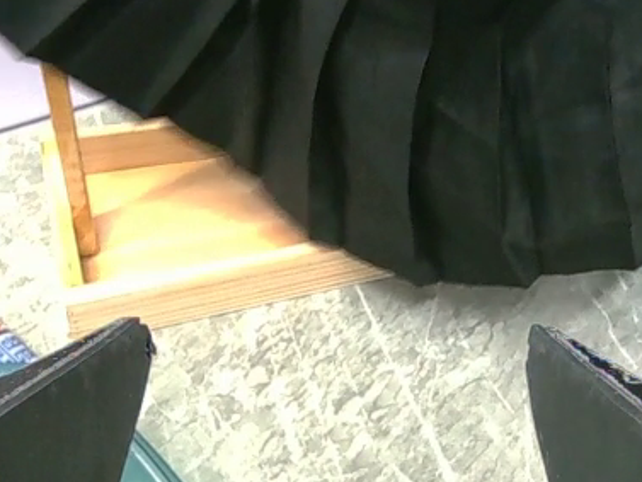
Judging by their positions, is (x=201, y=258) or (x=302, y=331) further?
(x=201, y=258)

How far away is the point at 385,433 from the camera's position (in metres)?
0.515

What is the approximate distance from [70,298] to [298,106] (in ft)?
0.767

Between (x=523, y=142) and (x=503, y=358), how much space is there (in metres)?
0.227

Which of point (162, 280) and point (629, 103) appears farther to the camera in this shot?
point (162, 280)

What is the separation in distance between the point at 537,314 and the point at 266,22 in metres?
0.372

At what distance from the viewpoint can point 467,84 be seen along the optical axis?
0.405m

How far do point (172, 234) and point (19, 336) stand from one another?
16.7cm

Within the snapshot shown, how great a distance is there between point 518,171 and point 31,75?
0.586 metres

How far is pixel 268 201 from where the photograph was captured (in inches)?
27.77

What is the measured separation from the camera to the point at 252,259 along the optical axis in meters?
0.569

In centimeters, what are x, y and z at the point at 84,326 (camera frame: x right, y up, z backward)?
(-18.8, -6.8, -54.2)

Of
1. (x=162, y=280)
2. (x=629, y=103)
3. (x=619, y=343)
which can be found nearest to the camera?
(x=629, y=103)

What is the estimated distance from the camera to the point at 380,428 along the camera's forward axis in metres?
0.517

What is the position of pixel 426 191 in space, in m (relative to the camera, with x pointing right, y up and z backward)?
(0.076, 0.035, -0.477)

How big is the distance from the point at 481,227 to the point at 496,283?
7.1 centimetres

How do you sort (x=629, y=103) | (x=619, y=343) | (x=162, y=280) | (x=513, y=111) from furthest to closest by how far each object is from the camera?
(x=619, y=343)
(x=162, y=280)
(x=513, y=111)
(x=629, y=103)

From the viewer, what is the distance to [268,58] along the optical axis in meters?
0.453

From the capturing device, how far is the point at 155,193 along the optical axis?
697 millimetres

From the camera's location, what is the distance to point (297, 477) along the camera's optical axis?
1.579ft

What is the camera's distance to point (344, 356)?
1.862 ft

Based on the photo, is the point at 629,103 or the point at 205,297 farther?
the point at 205,297

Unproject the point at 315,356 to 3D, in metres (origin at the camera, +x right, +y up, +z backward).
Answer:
(-0.004, -0.098, -0.565)
